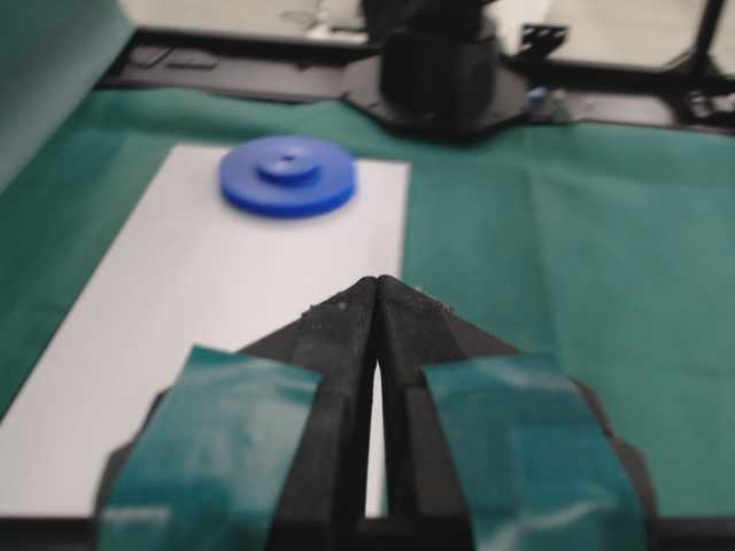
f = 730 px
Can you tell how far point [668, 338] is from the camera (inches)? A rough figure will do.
roughly 19 inches
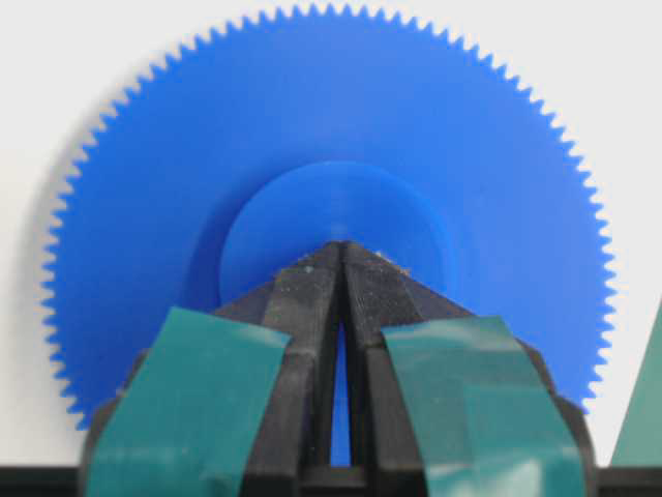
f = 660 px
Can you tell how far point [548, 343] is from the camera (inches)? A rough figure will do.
roughly 6 inches
